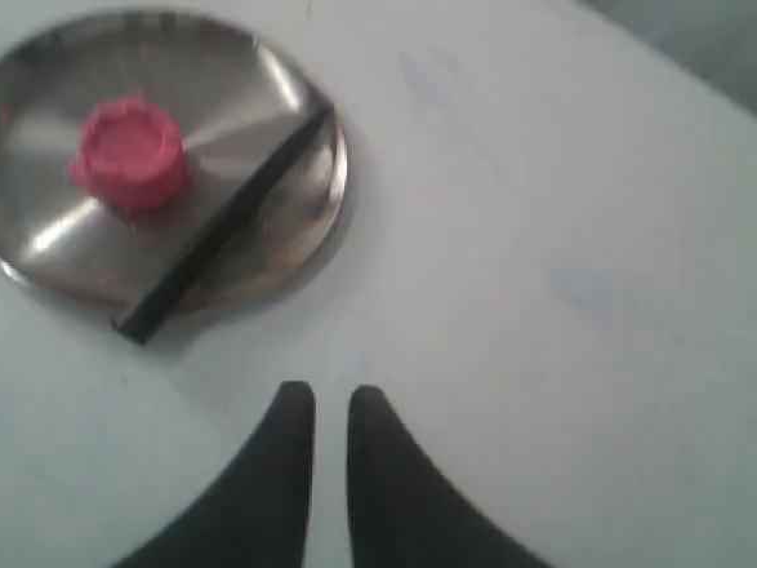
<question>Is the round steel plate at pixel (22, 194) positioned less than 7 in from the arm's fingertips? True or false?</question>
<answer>False.</answer>
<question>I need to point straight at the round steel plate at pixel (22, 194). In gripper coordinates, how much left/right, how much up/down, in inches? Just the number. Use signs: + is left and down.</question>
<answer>(9.0, 1.3)</answer>
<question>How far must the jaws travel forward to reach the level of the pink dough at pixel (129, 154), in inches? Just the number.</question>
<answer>13.7</answer>
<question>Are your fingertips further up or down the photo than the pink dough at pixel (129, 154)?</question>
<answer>Down.</answer>
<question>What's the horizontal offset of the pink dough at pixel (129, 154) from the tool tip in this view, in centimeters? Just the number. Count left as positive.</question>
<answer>14.4</answer>
